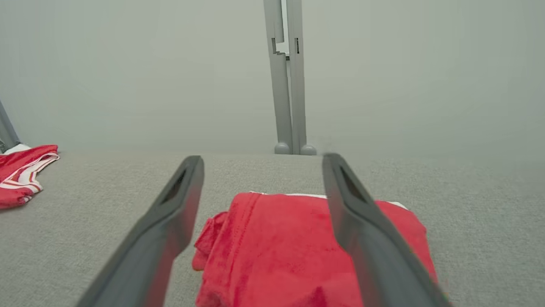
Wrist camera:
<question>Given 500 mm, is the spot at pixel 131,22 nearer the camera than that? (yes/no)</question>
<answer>no</answer>
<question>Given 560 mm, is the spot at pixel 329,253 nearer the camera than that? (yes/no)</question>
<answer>yes</answer>
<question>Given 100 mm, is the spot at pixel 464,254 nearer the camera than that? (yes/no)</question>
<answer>no</answer>
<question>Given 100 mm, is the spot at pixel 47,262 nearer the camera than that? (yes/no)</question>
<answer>no</answer>
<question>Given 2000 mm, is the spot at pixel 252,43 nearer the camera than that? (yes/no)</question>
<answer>yes</answer>
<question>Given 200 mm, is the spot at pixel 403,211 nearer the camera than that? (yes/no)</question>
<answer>no</answer>
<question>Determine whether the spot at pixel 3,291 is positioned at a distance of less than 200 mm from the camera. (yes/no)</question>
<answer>no</answer>
